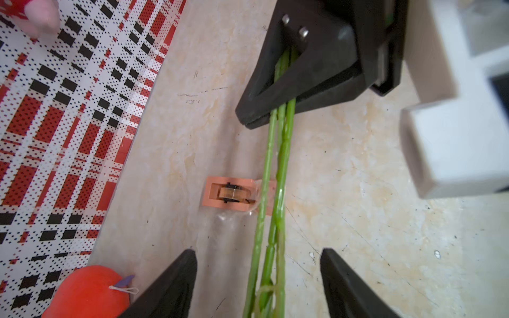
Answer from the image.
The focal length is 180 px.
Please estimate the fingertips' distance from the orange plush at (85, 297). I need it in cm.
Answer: 34.2
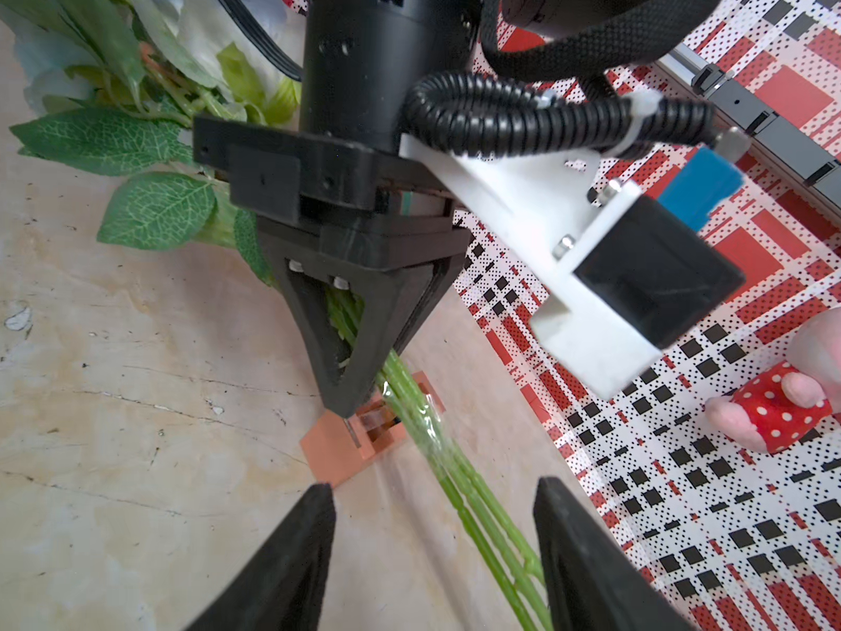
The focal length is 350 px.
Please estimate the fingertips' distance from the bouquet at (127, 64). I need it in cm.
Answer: 18.9
